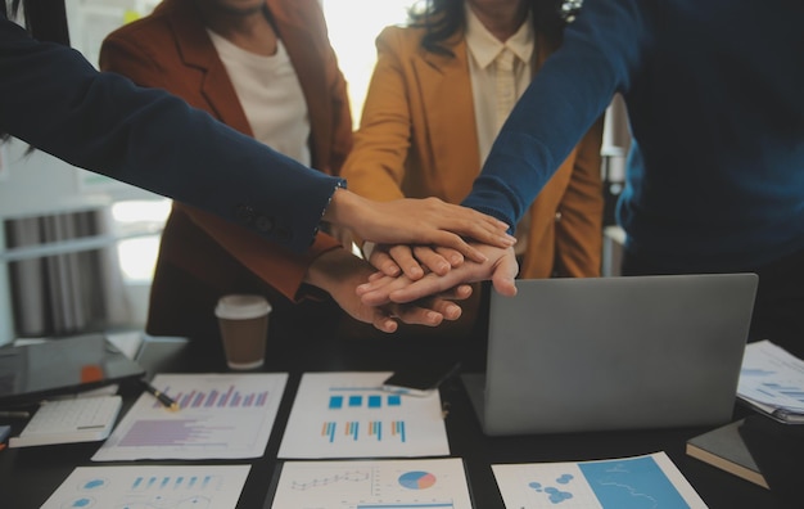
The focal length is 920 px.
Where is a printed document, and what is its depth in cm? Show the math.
Position in the image: (201, 419)
Edge pixels: (93, 458), (280, 399)
Span in the image = √((280 - 93)² + (458 - 399)²) = 196 px
Actual span ≈ 25.6 cm
Depth = focal length · actual span / span in the image = 920 · 25.6 / 196 = 120.2 cm
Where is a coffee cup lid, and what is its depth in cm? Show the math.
Position in the image: (242, 306)
Edge pixels: (215, 307), (270, 305)
Span in the image = √((270 - 215)² + (307 - 305)²) = 55 px
Actual span ≈ 8.0 cm
Depth = focal length · actual span / span in the image = 920 · 8.0 / 55 = 133.8 cm
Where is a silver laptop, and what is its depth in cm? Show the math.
Position in the image: (614, 354)
Edge pixels: (465, 377), (748, 330)
Span in the image = √((748 - 465)² + (377 - 330)²) = 287 px
Actual span ≈ 35.4 cm
Depth = focal length · actual span / span in the image = 920 · 35.4 / 287 = 113.5 cm
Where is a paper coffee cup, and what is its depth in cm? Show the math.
Position in the image: (243, 329)
Edge pixels: (242, 294), (245, 368)
Span in the image = √((245 - 242)² + (368 - 294)²) = 74 px
Actual span ≈ 10.7 cm
Depth = focal length · actual span / span in the image = 920 · 10.7 / 74 = 133.0 cm
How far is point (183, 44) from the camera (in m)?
1.39
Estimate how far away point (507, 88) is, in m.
1.51
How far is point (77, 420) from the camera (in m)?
1.17
